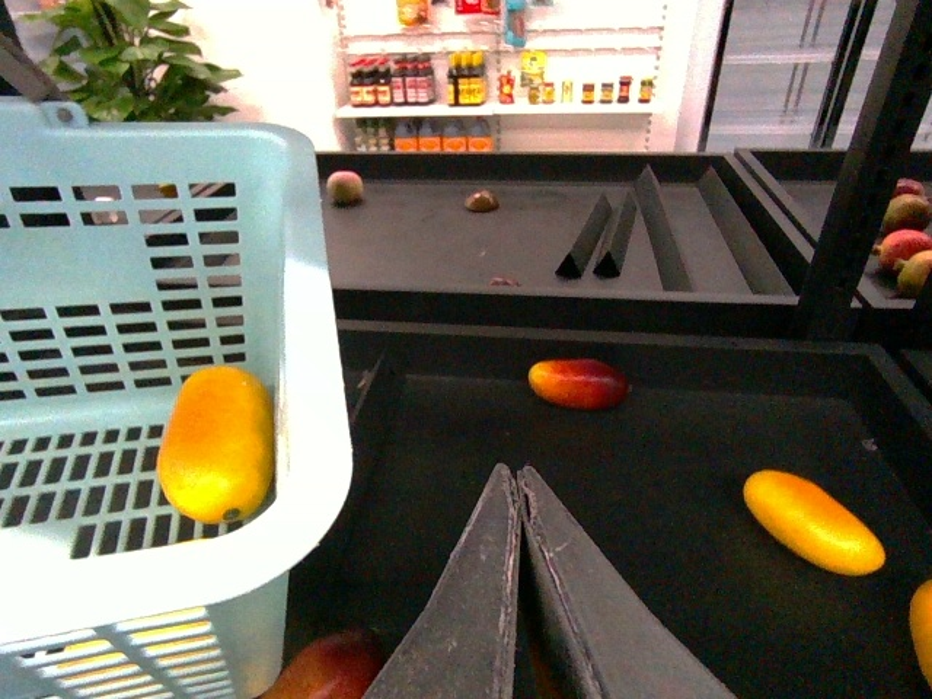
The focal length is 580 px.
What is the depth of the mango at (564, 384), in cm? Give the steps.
Physical size ~ 12.2 cm
Edge pixels: (530, 384), (628, 384)
Size in pixels = 628 - 530 = 98 px
Distance from the camera = focal length * physical size / size in pixels = 580 * 12.2 / 98 = 72.2 cm
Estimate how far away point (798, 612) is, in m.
0.502
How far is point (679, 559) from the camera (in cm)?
55.1
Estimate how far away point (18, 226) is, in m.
0.322
